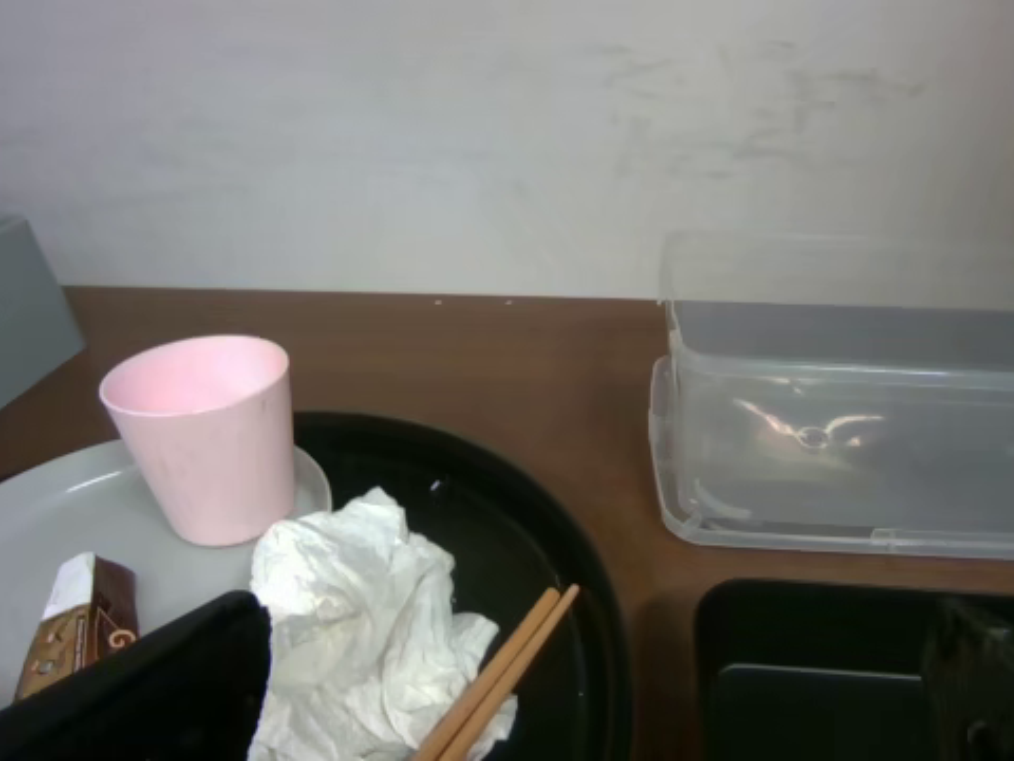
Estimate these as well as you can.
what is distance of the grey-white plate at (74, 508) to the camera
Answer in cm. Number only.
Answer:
35.3
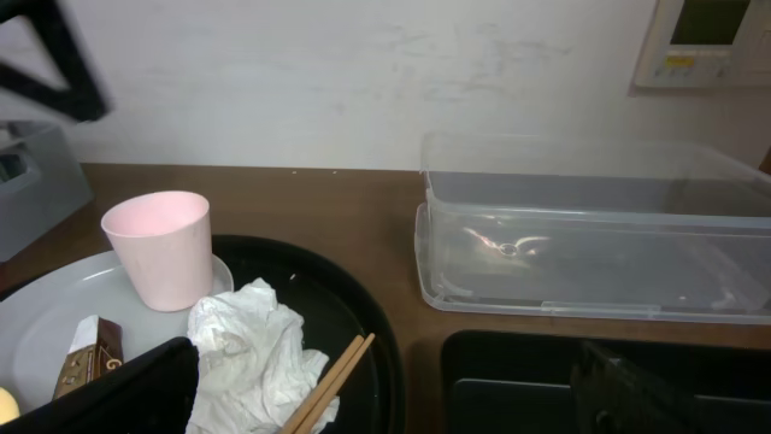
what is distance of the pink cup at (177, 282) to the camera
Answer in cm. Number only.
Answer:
31.5
